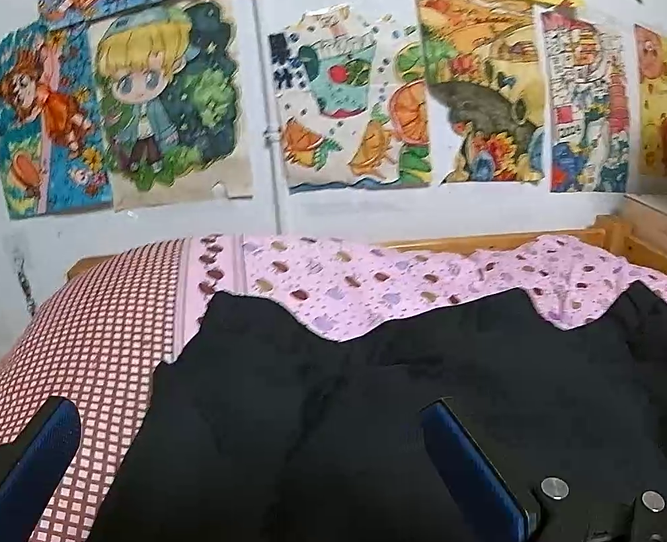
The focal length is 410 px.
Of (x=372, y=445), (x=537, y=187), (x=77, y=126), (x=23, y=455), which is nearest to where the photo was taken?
(x=23, y=455)

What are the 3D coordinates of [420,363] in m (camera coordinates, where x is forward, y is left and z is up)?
(0.245, -0.054, -0.055)

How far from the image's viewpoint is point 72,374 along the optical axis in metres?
0.299

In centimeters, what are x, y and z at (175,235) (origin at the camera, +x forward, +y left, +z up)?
(70.0, 27.8, 6.4)

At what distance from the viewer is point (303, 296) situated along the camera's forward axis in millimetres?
465

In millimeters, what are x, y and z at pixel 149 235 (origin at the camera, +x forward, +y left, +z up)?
(692, 327, 65)

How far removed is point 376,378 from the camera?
241 mm

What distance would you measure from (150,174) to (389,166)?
0.414m

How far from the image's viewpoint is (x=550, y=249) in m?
0.650

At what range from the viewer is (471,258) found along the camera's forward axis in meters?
0.615

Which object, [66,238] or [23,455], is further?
[66,238]

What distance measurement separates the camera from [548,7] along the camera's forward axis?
2.045 ft

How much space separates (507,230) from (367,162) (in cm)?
32.4

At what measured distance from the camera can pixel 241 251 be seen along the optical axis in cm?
49.7

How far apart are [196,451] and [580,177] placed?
891 mm

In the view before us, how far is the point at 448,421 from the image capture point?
100 mm

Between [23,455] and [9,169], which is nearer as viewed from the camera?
[23,455]

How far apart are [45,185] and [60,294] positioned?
357mm

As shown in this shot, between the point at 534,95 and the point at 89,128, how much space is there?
0.826 metres

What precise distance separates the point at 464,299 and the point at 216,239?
0.325 m

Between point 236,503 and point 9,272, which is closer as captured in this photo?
point 236,503

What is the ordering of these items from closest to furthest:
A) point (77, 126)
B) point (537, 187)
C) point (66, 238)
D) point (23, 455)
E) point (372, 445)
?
point (23, 455)
point (372, 445)
point (77, 126)
point (66, 238)
point (537, 187)

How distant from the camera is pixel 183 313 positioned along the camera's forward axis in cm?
38.6
